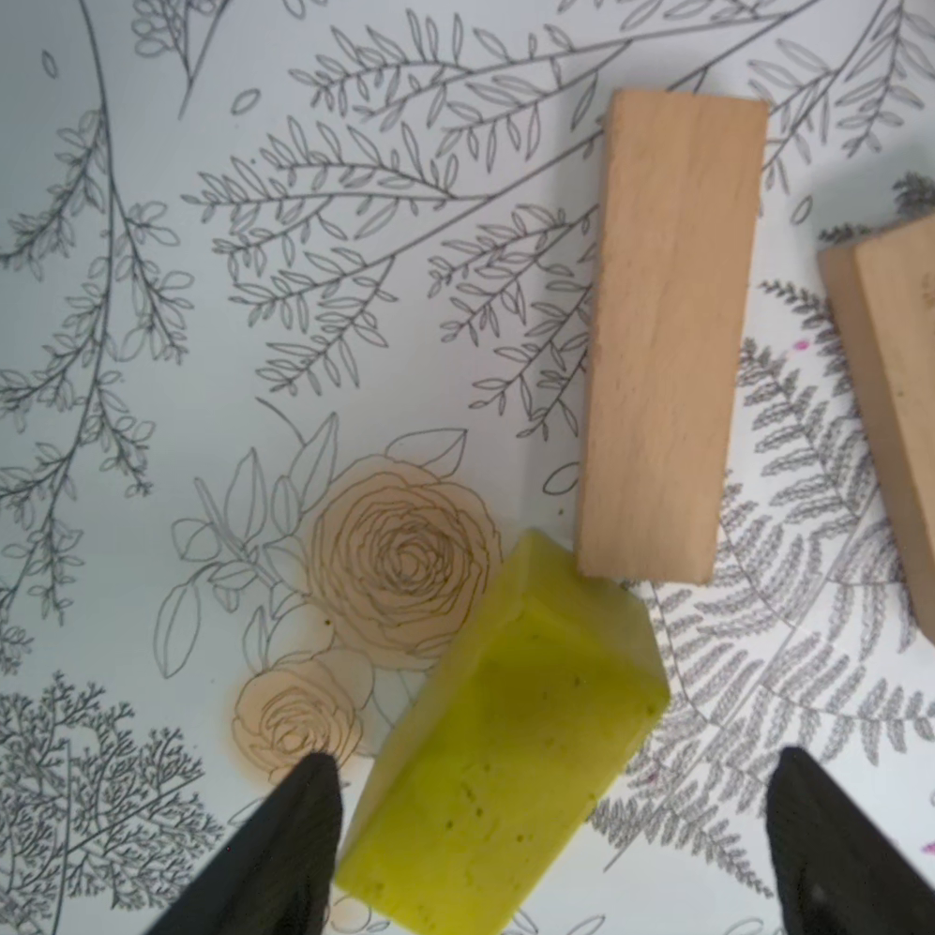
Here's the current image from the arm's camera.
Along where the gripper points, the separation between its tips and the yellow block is 8 millimeters.
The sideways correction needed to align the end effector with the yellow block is 2 millimeters to the left.
